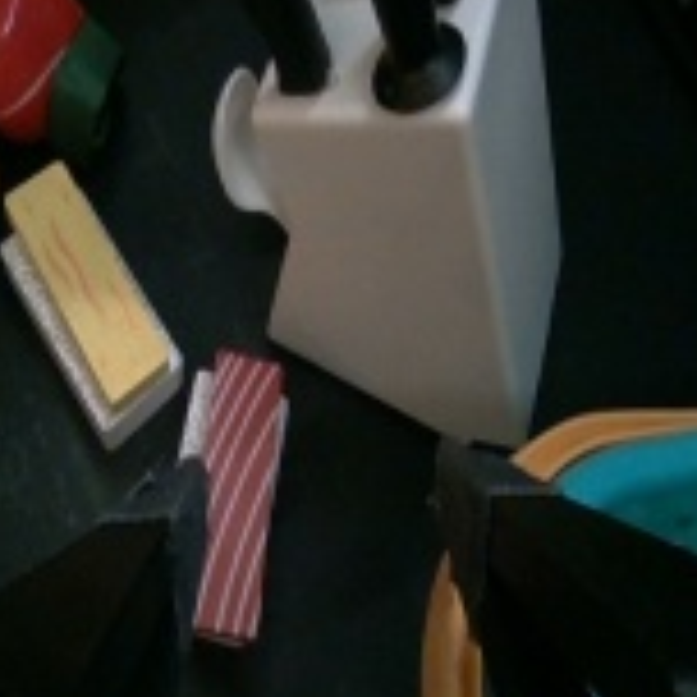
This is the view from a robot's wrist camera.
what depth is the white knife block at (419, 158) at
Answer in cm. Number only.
20.1
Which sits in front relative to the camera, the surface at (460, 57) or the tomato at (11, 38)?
surface at (460, 57)
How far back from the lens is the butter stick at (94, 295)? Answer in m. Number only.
0.261
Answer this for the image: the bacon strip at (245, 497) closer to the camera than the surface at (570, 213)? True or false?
true
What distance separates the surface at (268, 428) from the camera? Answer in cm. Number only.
26.1
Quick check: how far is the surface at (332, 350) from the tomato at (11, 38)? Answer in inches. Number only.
6.3
